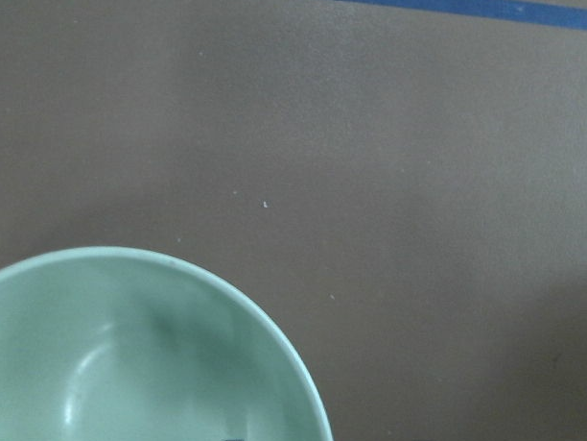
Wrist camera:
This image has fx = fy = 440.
<question>Depth reading at the point at 423,375 in centimetres?</question>
<answer>18.0</answer>
<question>What's the range from the camera to the point at 424,279 in centimetres?</question>
<answer>18.5</answer>
<question>What's the z-distance of the point at 471,55 from the camera in centimetres?</question>
<answer>19.6</answer>
<question>Can you see whether the point at 9,255 or the point at 148,284 is farther from the camera?</question>
<answer>point at 9,255</answer>
<question>camera to the point at 320,255 distance pls
Report lengths in centimetres.</question>
<answer>18.5</answer>
<question>what depth is the point at 327,29 at
Report lengths in centimetres.</question>
<answer>19.7</answer>
<question>How far does the point at 320,255 sit from the point at 471,55 in centimetres?</question>
<answer>11.0</answer>
